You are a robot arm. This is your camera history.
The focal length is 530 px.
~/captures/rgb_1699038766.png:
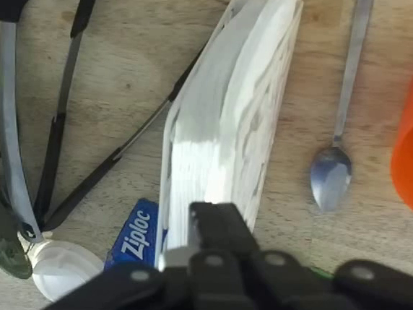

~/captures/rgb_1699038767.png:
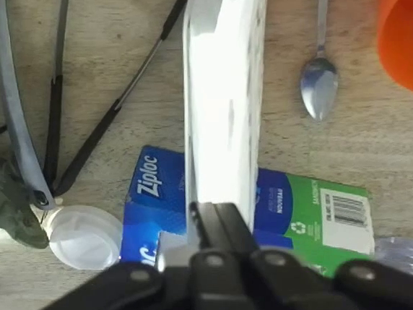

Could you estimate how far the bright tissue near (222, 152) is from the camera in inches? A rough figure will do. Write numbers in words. Ten inches
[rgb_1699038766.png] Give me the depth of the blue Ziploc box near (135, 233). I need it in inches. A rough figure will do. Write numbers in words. Seventeen inches
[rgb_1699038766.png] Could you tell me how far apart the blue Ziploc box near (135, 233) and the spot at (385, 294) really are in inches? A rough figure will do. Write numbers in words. Twelve inches
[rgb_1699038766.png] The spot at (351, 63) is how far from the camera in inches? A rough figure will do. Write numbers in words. Fourteen inches
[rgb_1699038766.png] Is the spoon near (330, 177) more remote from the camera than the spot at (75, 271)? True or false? False
